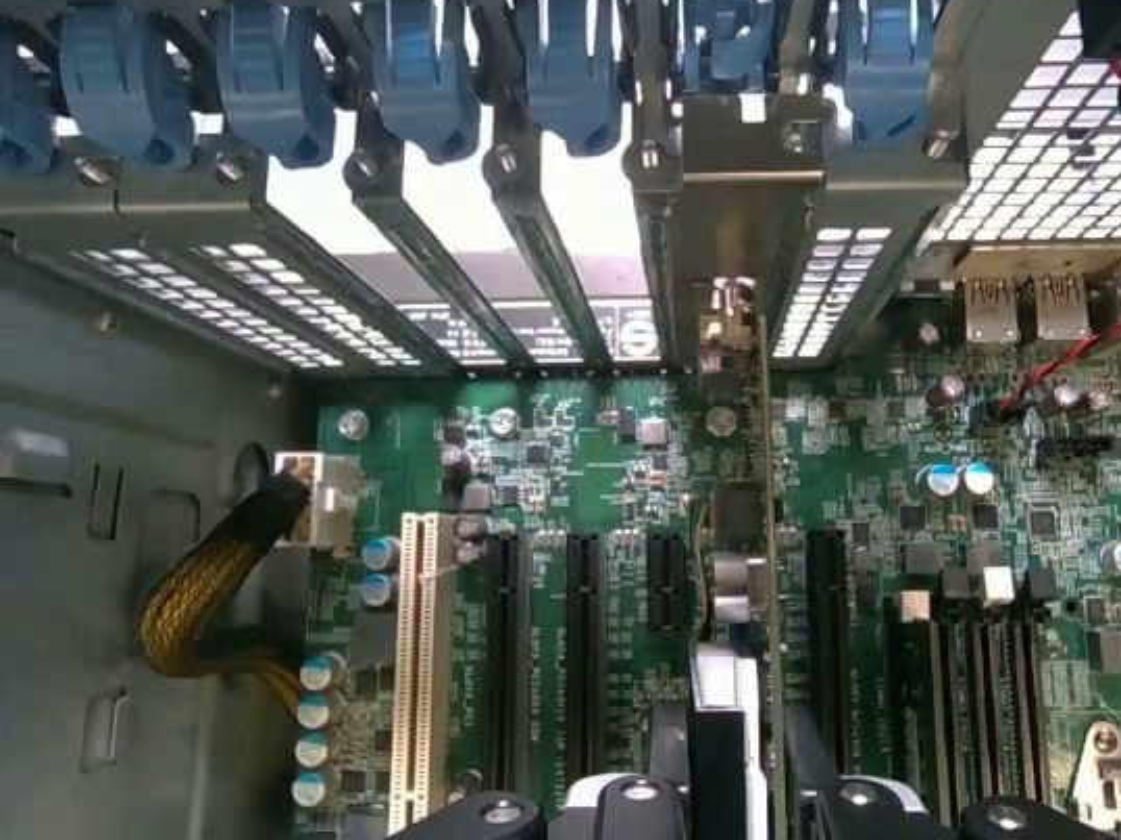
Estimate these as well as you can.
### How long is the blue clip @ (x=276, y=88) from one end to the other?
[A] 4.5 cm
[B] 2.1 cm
[B] 2.1 cm

